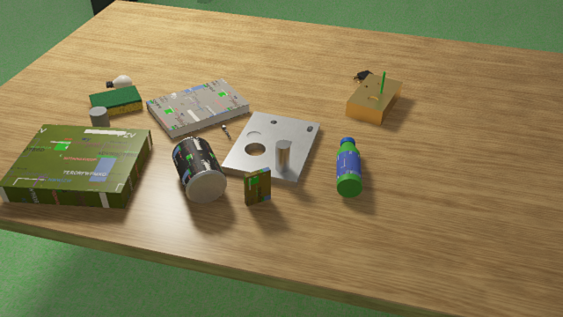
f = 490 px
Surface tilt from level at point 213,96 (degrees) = 0
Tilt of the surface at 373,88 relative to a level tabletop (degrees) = 1
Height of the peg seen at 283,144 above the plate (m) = 0.057
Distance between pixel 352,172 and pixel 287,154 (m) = 0.121
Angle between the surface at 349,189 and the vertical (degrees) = 0
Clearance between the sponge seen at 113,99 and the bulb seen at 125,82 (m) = 0.009
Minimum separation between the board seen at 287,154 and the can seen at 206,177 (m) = 0.014
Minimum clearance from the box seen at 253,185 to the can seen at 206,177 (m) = 0.034
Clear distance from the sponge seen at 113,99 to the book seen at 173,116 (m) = 0.009
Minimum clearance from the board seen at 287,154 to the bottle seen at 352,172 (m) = 0.054
